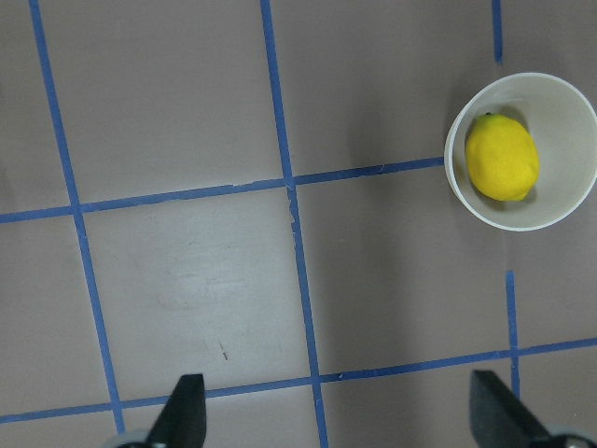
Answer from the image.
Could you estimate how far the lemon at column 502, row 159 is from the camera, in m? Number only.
0.426
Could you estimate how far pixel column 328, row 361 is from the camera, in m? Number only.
0.517
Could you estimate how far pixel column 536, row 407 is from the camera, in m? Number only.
0.533
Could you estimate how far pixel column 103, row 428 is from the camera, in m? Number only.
0.523
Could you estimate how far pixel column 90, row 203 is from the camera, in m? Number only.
0.481
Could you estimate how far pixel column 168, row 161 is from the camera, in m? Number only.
0.476
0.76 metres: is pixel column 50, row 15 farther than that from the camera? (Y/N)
N
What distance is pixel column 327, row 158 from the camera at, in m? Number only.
0.480
